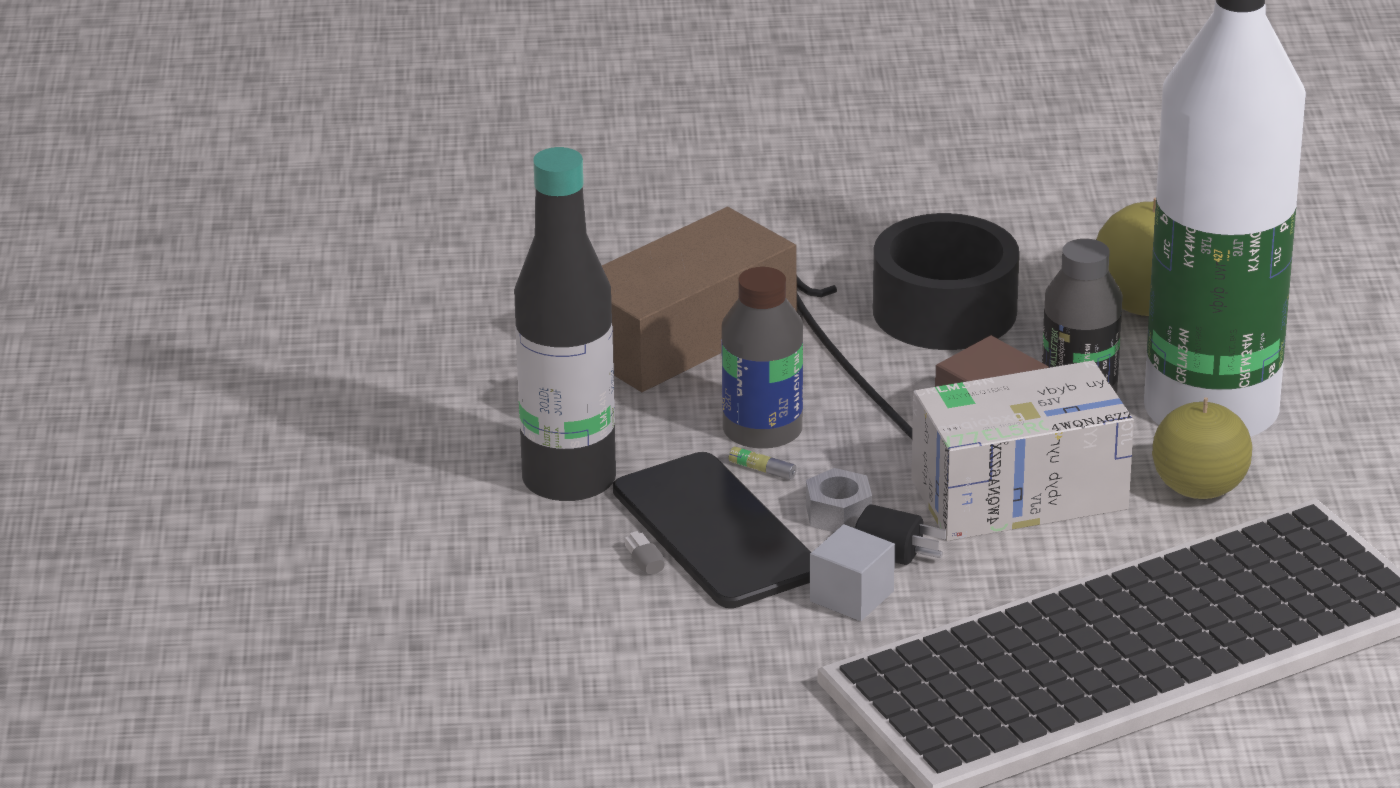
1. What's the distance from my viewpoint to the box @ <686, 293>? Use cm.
262
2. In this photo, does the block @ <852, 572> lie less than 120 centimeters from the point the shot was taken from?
no
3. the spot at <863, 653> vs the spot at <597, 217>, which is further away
spot at <597, 217>
